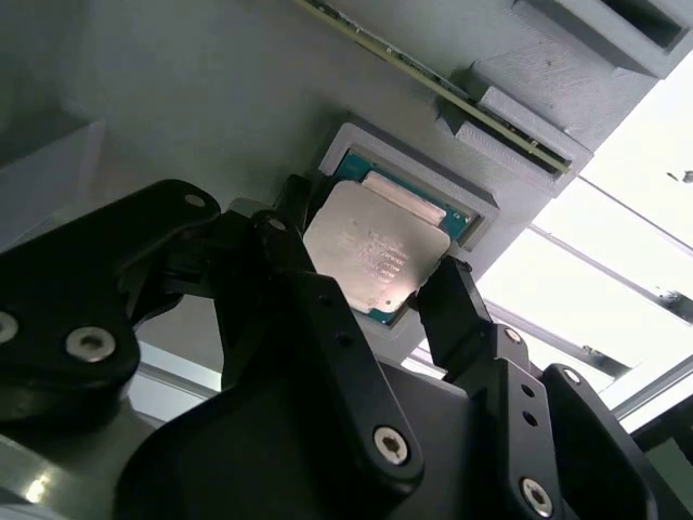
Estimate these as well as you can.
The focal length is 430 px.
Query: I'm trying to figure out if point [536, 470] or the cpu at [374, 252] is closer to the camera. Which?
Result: point [536, 470]
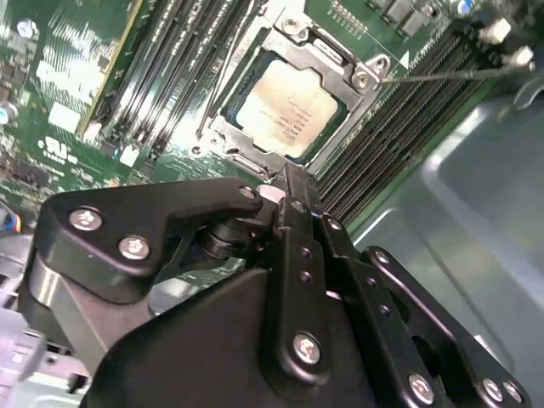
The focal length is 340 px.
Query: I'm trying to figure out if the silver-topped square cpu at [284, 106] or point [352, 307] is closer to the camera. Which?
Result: point [352, 307]
